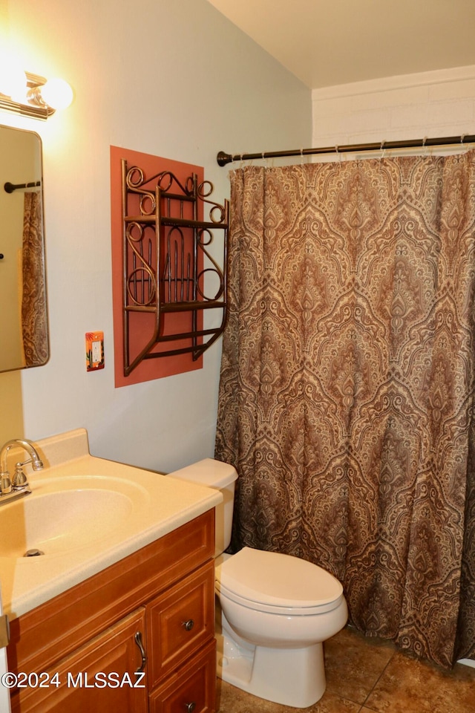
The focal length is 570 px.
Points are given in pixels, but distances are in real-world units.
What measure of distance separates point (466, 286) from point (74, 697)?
5.57 feet

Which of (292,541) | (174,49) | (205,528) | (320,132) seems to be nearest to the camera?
(205,528)

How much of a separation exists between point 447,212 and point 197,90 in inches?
41.2

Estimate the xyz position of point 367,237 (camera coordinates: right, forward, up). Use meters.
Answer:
(0.50, 2.18, 0.45)

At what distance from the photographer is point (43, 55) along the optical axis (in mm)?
1560

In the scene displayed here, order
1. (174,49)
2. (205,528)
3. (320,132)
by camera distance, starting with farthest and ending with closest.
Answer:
(320,132) > (174,49) > (205,528)

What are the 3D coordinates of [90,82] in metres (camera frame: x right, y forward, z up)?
(-0.44, 1.72, 0.82)

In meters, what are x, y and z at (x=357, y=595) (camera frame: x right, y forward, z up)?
(0.50, 2.36, -0.99)

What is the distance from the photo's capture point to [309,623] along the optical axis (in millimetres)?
1844

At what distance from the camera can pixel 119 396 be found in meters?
1.97

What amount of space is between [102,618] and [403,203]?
5.53 ft

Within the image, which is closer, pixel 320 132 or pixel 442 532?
pixel 442 532

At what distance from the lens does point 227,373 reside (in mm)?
2502

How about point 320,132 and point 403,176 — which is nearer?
point 403,176

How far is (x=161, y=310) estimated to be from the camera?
1.89 meters

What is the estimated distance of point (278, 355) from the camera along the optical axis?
2406 mm

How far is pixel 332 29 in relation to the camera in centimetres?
239

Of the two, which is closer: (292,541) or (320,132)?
(292,541)

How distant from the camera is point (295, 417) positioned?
7.91ft

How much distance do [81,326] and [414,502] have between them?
1.40 metres

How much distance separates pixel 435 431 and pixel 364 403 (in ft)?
0.92

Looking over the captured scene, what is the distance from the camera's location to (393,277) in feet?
7.03

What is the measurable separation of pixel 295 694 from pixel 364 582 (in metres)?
0.54
